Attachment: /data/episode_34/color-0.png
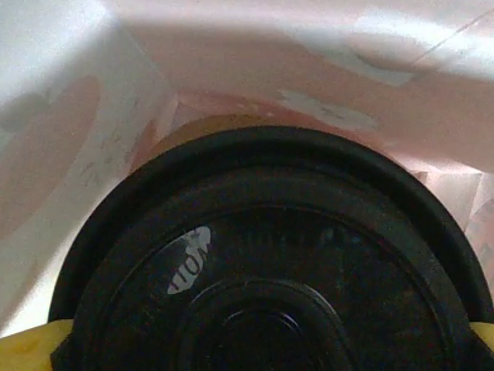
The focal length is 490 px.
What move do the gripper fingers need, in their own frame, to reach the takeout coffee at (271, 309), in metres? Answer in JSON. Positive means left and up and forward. {"left_m": 0.000, "up_m": 0.017, "forward_m": -0.007}
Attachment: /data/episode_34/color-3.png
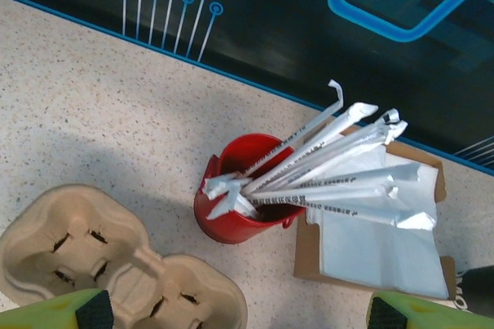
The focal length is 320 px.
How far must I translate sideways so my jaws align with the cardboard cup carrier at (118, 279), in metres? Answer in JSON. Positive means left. {"left_m": 0.099}
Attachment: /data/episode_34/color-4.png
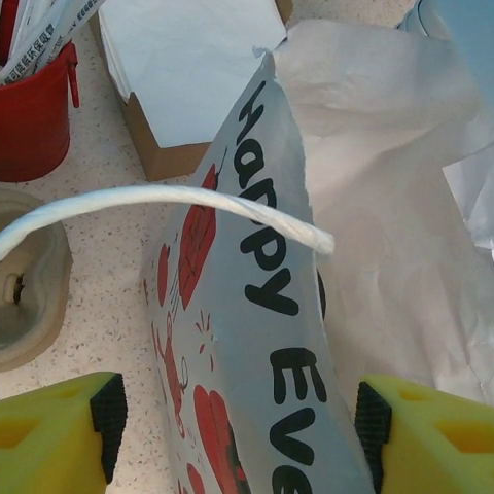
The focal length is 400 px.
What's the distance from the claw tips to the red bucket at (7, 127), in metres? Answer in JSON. {"result_m": 0.258}
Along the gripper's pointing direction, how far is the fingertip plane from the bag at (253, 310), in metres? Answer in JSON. {"result_m": 0.025}
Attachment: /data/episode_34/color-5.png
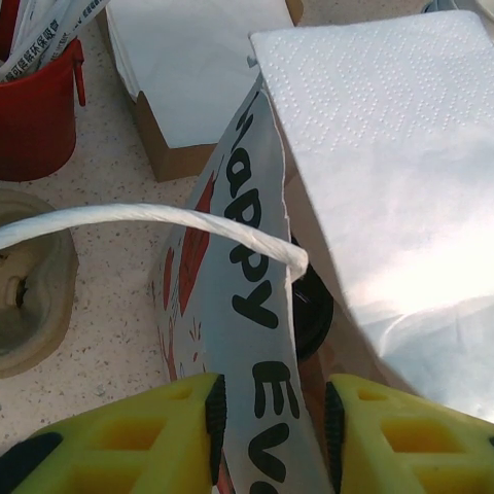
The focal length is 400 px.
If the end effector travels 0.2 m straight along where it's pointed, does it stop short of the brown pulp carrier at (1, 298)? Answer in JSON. {"result": false}
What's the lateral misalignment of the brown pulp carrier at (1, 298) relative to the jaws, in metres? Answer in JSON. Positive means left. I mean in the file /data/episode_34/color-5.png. {"left_m": 0.173}
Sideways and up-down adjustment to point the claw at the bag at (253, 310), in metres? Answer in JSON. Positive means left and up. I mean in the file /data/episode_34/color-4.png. {"left_m": -0.004, "up_m": 0.006}
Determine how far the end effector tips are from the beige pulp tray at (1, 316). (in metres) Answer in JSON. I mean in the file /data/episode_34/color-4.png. {"result_m": 0.221}
